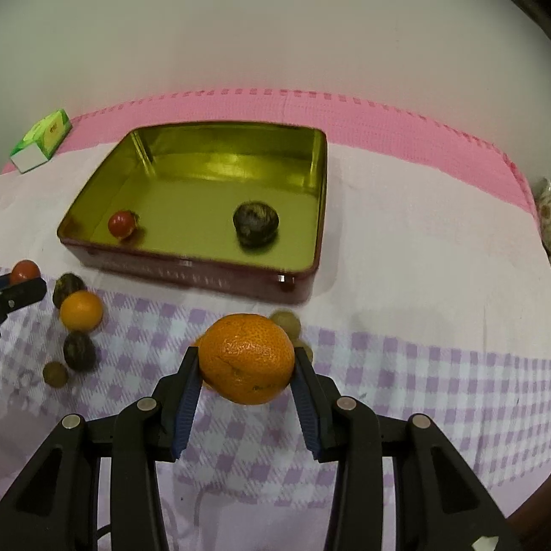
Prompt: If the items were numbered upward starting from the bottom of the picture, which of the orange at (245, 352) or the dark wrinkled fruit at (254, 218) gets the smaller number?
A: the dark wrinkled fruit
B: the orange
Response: B

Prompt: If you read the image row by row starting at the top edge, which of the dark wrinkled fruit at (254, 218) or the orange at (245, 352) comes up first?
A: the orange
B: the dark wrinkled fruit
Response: B

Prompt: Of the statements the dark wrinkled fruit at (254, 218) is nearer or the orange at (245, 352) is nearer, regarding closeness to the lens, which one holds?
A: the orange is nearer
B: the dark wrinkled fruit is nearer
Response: A

